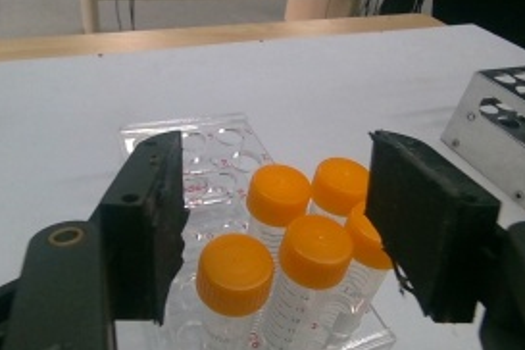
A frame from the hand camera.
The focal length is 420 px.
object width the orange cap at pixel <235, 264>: 0.8 in
